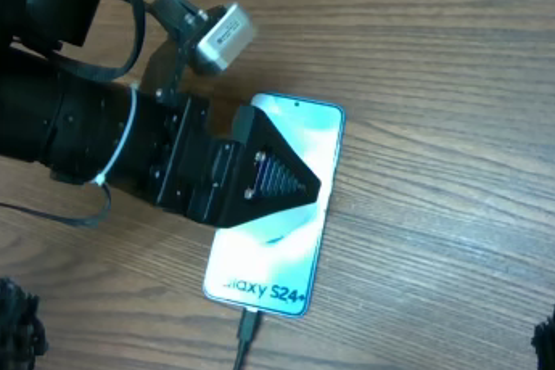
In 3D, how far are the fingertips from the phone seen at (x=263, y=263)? approx. 29.6 cm
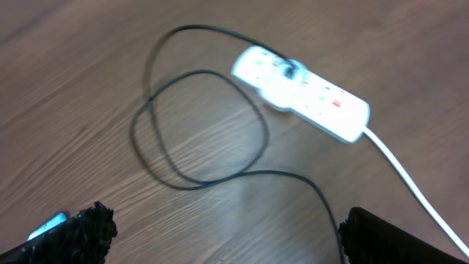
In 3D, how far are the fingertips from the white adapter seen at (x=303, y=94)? approx. 29.1 cm
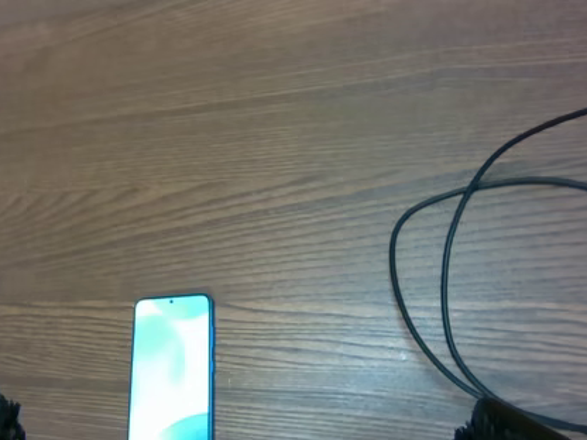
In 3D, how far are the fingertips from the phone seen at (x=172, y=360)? approx. 31.5 cm
